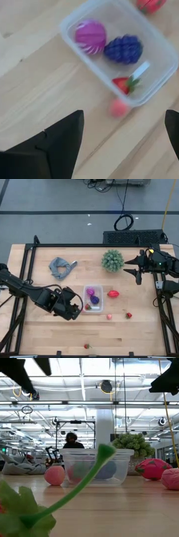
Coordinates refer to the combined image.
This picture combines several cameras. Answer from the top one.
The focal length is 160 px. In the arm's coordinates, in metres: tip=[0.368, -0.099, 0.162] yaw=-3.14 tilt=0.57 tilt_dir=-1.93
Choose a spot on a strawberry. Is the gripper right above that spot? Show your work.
Strawberry: pixel (125, 84)
Where the gripper would land: (96, 119)
Error right in the picture ≈ 0.041 m
Error up in the picture ≈ 0.055 m
Picture right, in the arm's axes = (cos(yaw), sin(yaw)) = (cos(-3.14), sin(-3.14)) = (-1.000, -0.002)
Picture up, in the arm's axes = (-sin(yaw), cos(yaw)) = (0.002, -1.000)
Move = error right × picture right + error up × picture up = 0.041 × (-1.000, -0.002) + 0.055 × (0.002, -1.000) = (-0.041, -0.055) m
Goal = tip + move = (0.368, -0.099) + (-0.041, -0.055) = (0.327, -0.154) m
Length of the move = √((-0.041)² + (-0.055)²) = 0.069 m
Lined up (within 0.02 m)? 0.069 ≥ 0.02, so no
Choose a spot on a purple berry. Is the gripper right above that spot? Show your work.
Purple berry: pixel (123, 49)
Where the gripper would land: (96, 119)
Error right in the picture ≈ 0.036 m
Error up in the picture ≈ 0.108 m
Picture right, in the arm's axes = (cos(yaw), sin(yaw)) = (cos(-3.14), sin(-3.14)) = (-1.000, -0.002)
Picture up, in the arm's axes = (-sin(yaw), cos(yaw)) = (0.002, -1.000)
Move = error right × picture right + error up × picture up = 0.036 × (-1.000, -0.002) + 0.108 × (0.002, -1.000) = (-0.036, -0.108) m
Goal = tip + move = (0.368, -0.099) + (-0.036, -0.108) = (0.332, -0.207) m
Length of the move = √((-0.036)² + (-0.108)²) = 0.114 m
Lined up (within 0.02 m)? 0.114 ≥ 0.02, so no
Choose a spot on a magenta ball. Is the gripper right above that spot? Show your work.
Magenta ball: pixel (89, 35)
Where the gripper would land: (96, 119)
Error right in the picture ≈ -0.018 m
Error up in the picture ≈ 0.124 m
Picture right, in the arm's axes = (cos(yaw), sin(yaw)) = (cos(-3.14), sin(-3.14)) = (-1.000, -0.002)
Picture up, in the arm's axes = (-sin(yaw), cos(yaw)) = (0.002, -1.000)
Move = error right × picture right + error up × picture up = -0.018 × (-1.000, -0.002) + 0.124 × (0.002, -1.000) = (0.018, -0.124) m
Goal = tip + move = (0.368, -0.099) + (0.018, -0.124) = (0.386, -0.223) m
Length of the move = √(0.018² + (-0.124)²) = 0.125 m
Lined up (within 0.02 m)? 0.125 ≥ 0.02, so no
